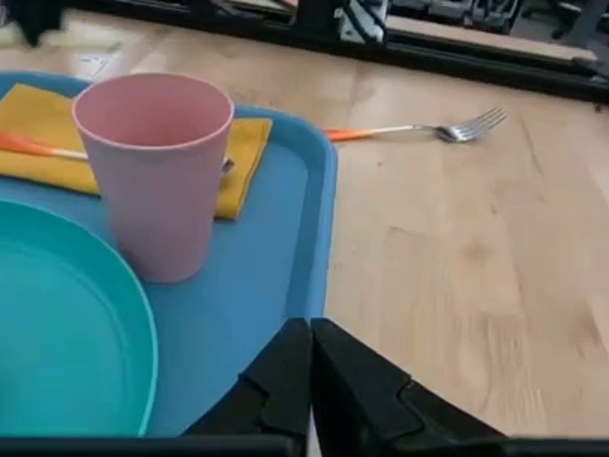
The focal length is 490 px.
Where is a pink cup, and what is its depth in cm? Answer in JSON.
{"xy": [155, 117], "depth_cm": 29.0}
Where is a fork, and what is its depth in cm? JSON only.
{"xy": [468, 131], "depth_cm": 48.6}
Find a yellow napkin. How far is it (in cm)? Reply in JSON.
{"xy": [32, 111], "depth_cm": 42.0}
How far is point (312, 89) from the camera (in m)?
0.53
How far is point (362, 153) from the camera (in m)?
0.45
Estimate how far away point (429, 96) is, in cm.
54.7
